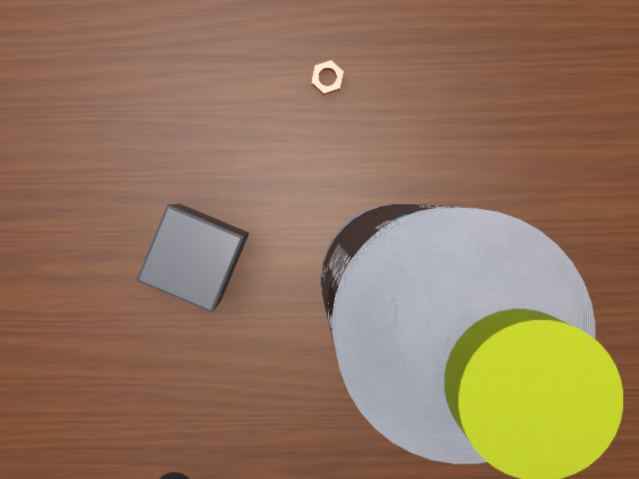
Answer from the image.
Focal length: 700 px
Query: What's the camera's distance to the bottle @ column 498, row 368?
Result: about 0.13 metres
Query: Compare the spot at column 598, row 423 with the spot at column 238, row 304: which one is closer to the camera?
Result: the spot at column 598, row 423
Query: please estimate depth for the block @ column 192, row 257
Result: about 0.29 metres
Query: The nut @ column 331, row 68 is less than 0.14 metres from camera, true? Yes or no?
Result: no
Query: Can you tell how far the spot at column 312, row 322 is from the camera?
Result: about 0.33 metres
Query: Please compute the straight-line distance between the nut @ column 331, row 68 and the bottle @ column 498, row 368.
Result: about 0.21 metres
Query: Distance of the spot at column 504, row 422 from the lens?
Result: about 0.13 metres
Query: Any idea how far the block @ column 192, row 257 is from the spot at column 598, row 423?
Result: about 0.19 metres
